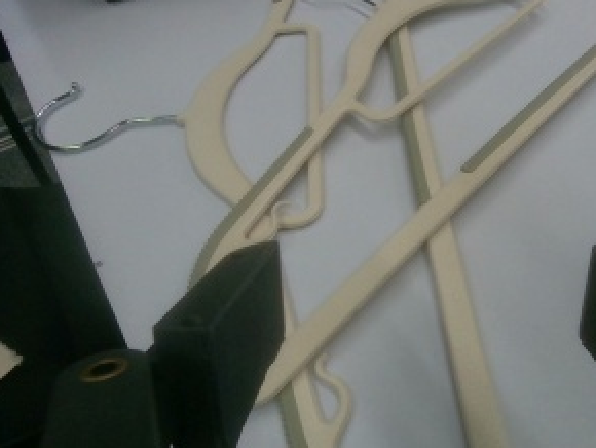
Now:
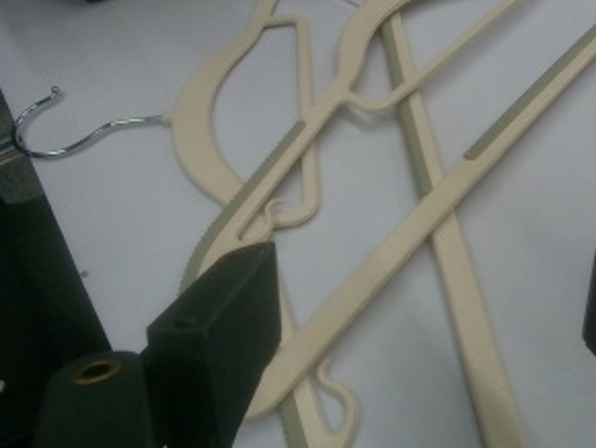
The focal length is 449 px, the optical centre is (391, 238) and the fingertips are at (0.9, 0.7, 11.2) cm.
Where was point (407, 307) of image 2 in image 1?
[403, 306]
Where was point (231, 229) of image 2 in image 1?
[238, 228]
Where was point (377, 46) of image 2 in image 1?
[384, 57]
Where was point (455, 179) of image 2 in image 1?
[452, 190]
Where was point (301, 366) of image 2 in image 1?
[300, 360]
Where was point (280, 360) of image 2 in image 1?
[281, 355]
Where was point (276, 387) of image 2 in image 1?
[276, 378]
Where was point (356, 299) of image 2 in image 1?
[355, 298]
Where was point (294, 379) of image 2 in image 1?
[293, 371]
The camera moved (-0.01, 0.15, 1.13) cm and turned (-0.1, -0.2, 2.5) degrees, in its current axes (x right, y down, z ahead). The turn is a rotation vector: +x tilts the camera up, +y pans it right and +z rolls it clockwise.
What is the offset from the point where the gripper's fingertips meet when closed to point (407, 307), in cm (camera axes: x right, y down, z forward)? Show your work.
Match in image 1: (403, 306)
Lens distortion: small
With the camera's turn undone = (403, 306) rotated by (0.1, 0.2, -2.5) degrees = (408, 305)
Disparity in y = 305 − 307 = -2 px, too small to triangulate
Depth ≈ 16.9 cm
Right of the camera = (x − centre x) × depth / focal length = (407 − 391) × 16.9 / 449 = 0.6 cm
Down from the camera = (y − centre y) × depth / focal length = (307 − 238) × 16.9 / 449 = 2.6 cm
Offset = (right, down, depth) − fingertips = (0.6, 2.6, 16.9) − (0.9, 0.7, 11.2) = (-0.3, 1.9, 5.7) cm
Between the fingers? no
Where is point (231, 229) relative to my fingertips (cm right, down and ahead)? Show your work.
Match in image 1: (238, 228)
Lens distortion: small
With the camera's turn undone = (238, 228) rotated by (0.1, 0.2, -2.5) degrees = (239, 234)
Disparity in x = 239 − 231 = 8 px, too small to triangulate
Depth ≈ 18.3 cm
Right of the camera = (x − centre x) × depth / focal length = (231 − 391) × 18.3 / 449 = -6.5 cm
Down from the camera = (y − centre y) × depth / focal length = (229 − 238) × 18.3 / 449 = -0.4 cm
Offset = (right, down, depth) − fingertips = (-6.5, -0.4, 18.3) − (0.9, 0.7, 11.2) = (-7.4, -1.1, 7.1) cm
Between the fingers? no
